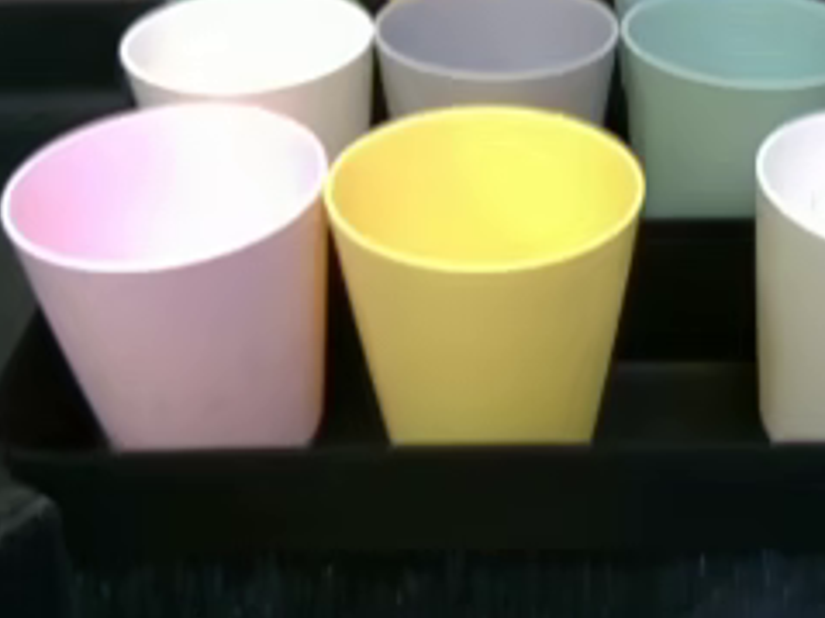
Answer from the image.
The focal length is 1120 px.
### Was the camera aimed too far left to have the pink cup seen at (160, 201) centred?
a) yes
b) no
b) no

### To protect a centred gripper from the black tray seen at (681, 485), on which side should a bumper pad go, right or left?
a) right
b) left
a) right

